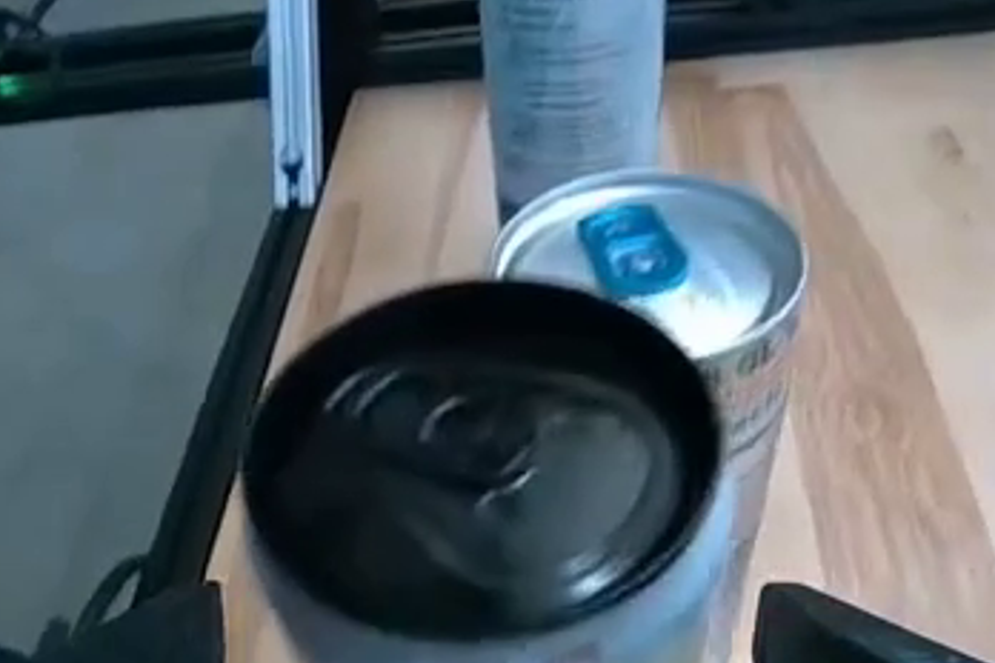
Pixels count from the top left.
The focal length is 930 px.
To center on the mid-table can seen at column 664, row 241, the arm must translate right.
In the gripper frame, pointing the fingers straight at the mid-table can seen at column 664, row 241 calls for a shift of 0.033 m to the right and 0.037 m up.
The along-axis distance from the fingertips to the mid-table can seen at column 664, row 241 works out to 0.063 m.
